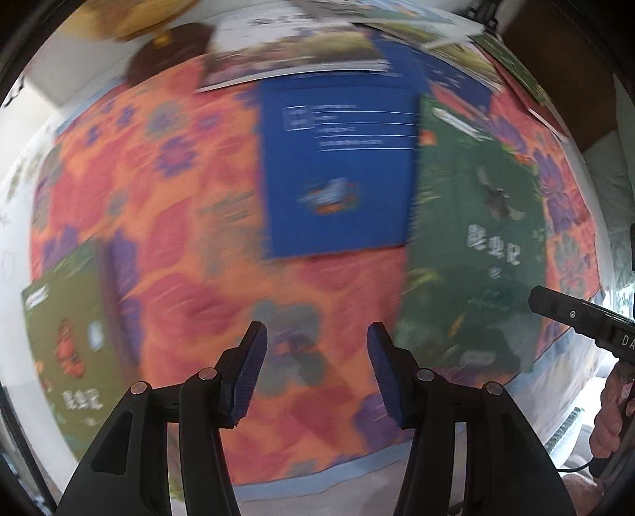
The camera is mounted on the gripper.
Prompt: How far away does point (228, 330) sit from the point where this was shot (centimetres)?
Response: The image puts point (228, 330) at a depth of 14.3 centimetres.

Prompt: Where along the depth axis is the dark green book near (476, 246), counting from the camera (centimetres)?
Response: Looking through the camera, the dark green book near (476, 246) is about 15.9 centimetres away.

Prompt: How far is point (339, 339) from where the picture was taken (centimetres)?
Response: The distance from the camera to point (339, 339) is 14.7 centimetres.

Prompt: Give the depth of the floral cloth near (190, 285) relative to the camera. (Unit: centimetres)
Response: The image puts the floral cloth near (190, 285) at a depth of 14.5 centimetres.

Prompt: What's the camera depth reading for the blue book near (337, 178) (centimetres)?
Response: Relative to the camera, the blue book near (337, 178) sits at a depth of 16.0 centimetres.

